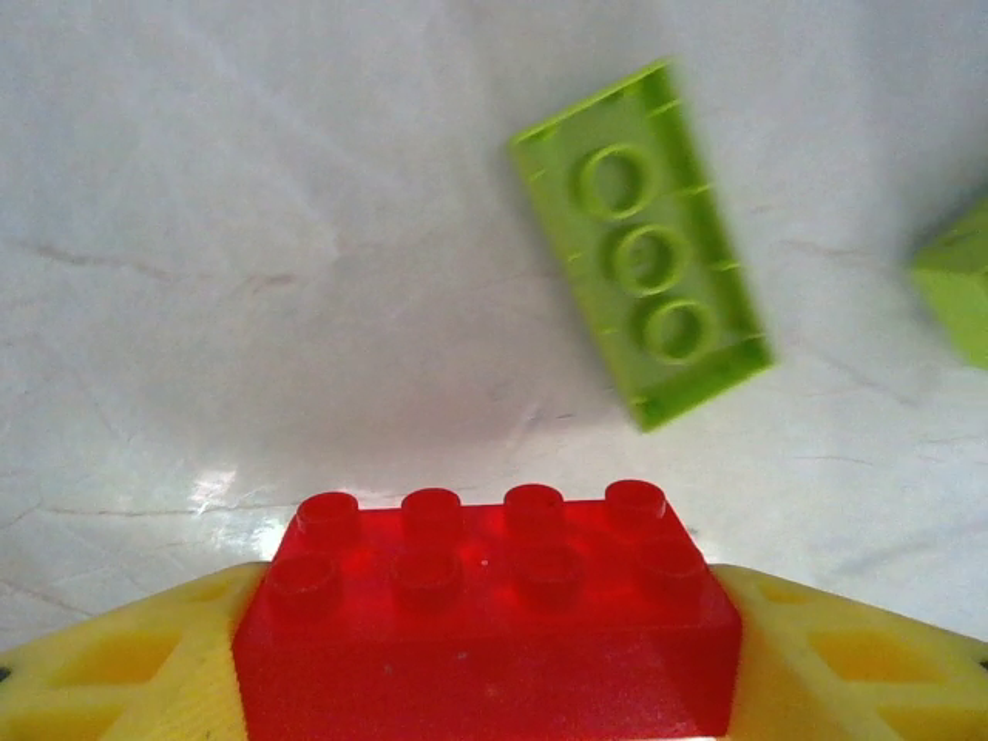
the green brick @ column 612, row 169 real width: 3 cm
the green brick @ column 612, row 169 major axis length: 6 cm
the red lego @ column 541, row 616 to the green brick @ column 612, row 169 dist: 8 cm
